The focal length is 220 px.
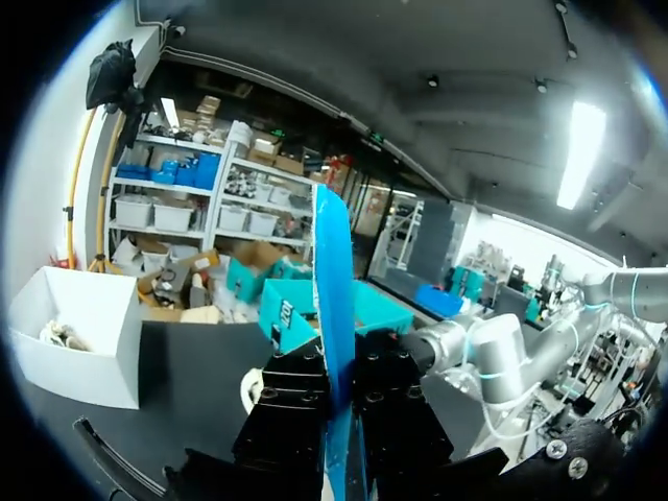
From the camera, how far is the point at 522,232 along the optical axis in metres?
3.074

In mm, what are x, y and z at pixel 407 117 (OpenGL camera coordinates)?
(1043, 2120, -2782)

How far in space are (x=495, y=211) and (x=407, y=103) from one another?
2651 mm

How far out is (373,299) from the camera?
0.812 meters

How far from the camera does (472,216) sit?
3832mm

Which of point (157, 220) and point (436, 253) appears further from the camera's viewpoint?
point (436, 253)

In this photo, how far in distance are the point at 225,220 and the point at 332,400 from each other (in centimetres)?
185.1

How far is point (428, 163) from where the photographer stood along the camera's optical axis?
339.5 centimetres

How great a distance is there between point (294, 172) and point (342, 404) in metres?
1.999

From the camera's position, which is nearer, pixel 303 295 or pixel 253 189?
pixel 303 295

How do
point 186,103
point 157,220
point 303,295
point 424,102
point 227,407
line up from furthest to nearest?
point 424,102, point 186,103, point 157,220, point 303,295, point 227,407

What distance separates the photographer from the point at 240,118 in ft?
6.176

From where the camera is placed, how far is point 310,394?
2.80 inches

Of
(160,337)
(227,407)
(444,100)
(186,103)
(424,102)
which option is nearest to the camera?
(227,407)

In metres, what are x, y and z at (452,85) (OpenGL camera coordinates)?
(1.344, 2.033, -1.768)

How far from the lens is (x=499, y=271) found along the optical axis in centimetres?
325.9

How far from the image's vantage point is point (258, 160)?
5.262 feet

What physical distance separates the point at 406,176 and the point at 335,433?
14.111 feet

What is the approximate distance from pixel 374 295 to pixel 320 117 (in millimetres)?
2572

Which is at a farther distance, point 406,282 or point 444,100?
point 444,100

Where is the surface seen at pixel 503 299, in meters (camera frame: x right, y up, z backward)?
(1.578, -0.414, -1.664)

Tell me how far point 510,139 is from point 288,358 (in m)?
3.505

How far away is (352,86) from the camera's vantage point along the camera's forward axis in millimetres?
2111
